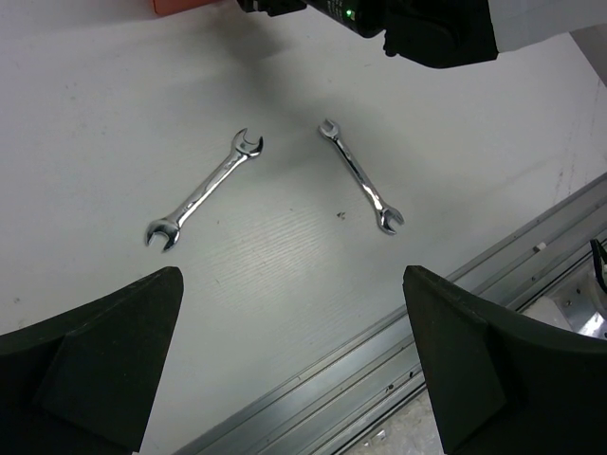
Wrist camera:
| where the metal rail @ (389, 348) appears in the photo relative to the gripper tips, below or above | below |
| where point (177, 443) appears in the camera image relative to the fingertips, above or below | below |
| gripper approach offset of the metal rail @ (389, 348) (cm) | 6 |
